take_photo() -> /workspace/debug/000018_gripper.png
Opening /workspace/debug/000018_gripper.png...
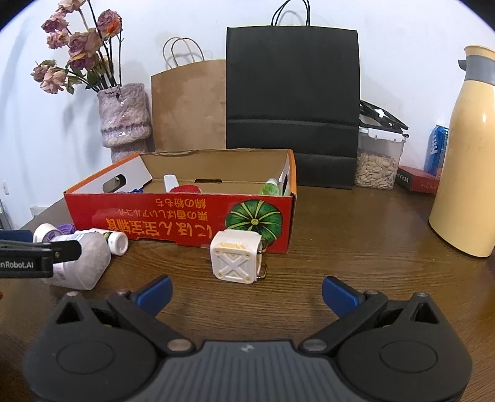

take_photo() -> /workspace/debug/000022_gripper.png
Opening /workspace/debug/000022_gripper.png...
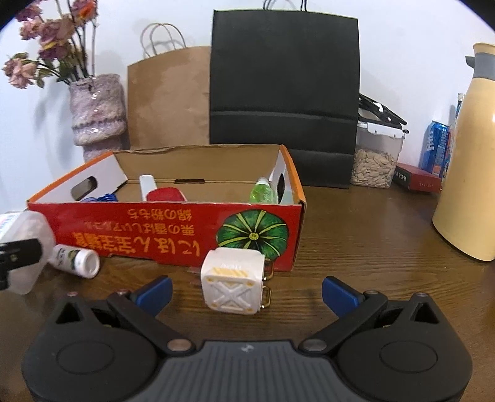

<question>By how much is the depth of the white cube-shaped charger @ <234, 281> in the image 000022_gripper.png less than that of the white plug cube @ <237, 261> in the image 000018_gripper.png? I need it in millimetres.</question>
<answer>52 millimeters.</answer>
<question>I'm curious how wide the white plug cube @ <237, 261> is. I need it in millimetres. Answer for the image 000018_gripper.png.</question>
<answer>About 47 millimeters.</answer>
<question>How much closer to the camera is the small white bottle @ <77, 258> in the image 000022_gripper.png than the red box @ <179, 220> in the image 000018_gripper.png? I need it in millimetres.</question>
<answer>73 millimeters.</answer>
